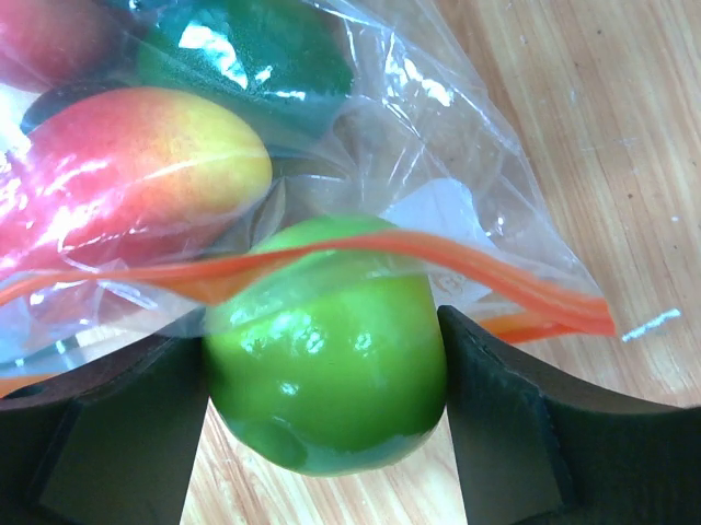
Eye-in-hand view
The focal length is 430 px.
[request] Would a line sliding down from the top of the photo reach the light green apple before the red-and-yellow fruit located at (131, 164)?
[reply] no
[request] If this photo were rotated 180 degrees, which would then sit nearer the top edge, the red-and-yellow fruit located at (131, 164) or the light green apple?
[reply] the light green apple
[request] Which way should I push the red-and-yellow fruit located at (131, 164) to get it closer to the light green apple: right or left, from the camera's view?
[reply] right
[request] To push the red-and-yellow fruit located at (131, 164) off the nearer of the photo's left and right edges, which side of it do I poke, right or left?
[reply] right
